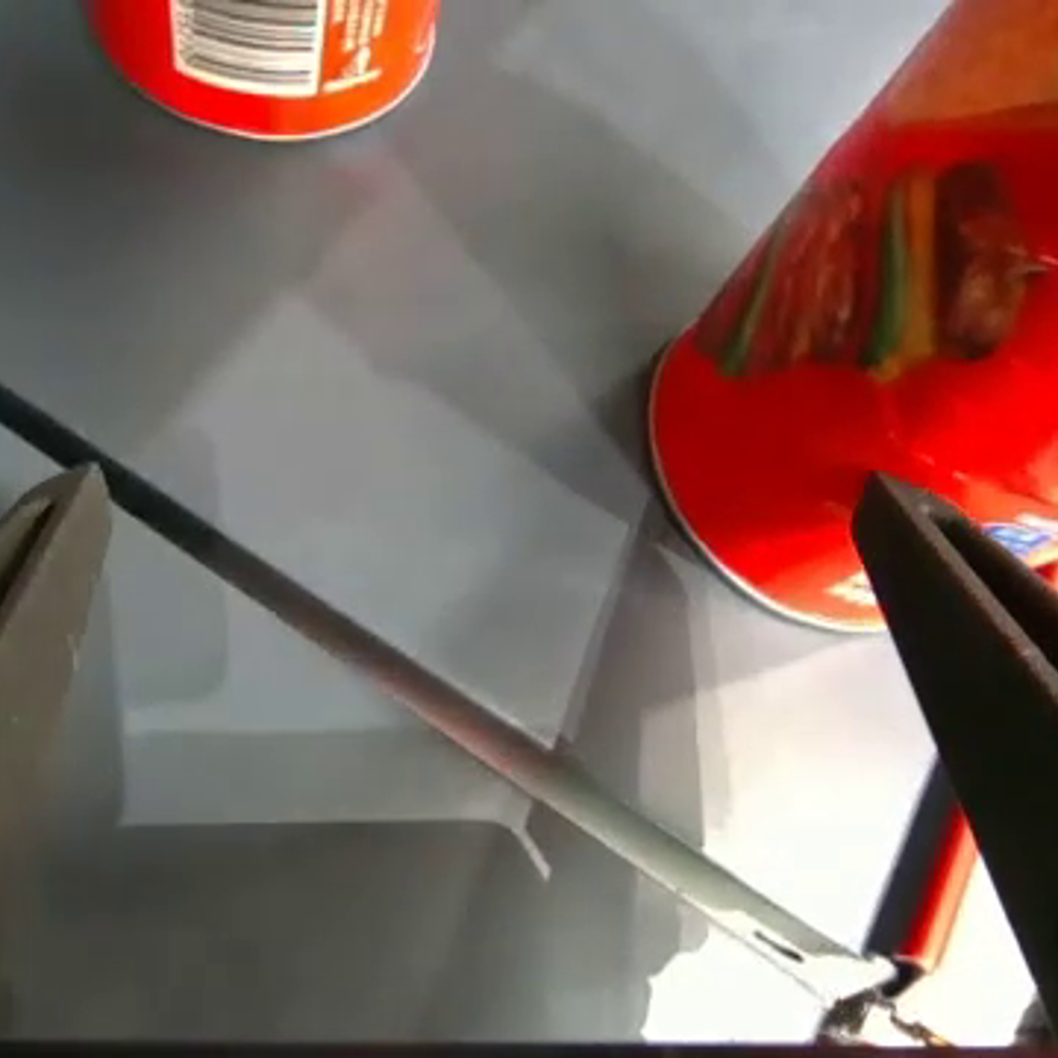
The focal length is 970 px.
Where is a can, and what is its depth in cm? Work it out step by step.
Position in the image: (271, 69)
Edges: (121, 70), (424, 70)
Size in the image = 424 − 121 = 303 px
True size ≈ 5.7 cm
Depth = focal length × true size / size in the image = 970 × 5.7 / 303 = 18.2 cm
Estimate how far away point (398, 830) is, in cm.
14.6
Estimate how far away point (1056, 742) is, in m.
0.087
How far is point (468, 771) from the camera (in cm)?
15.0
